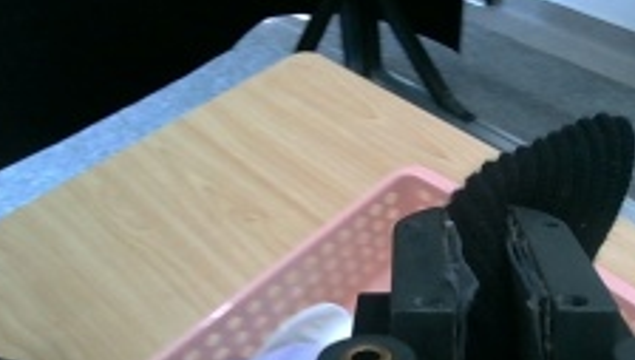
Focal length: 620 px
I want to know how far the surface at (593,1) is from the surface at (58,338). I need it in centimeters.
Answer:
163 centimeters.
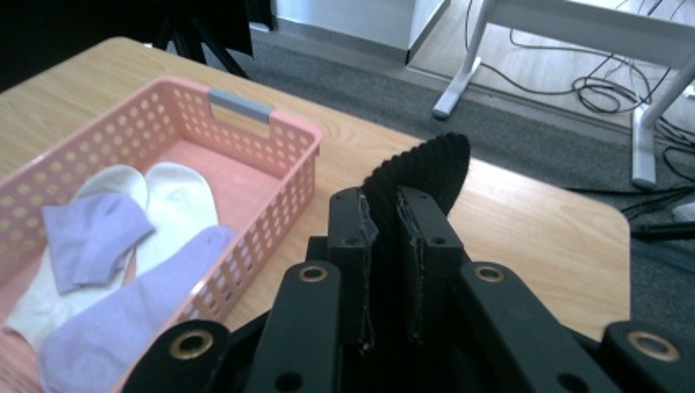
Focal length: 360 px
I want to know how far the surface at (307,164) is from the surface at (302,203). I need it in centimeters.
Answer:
6 centimeters.
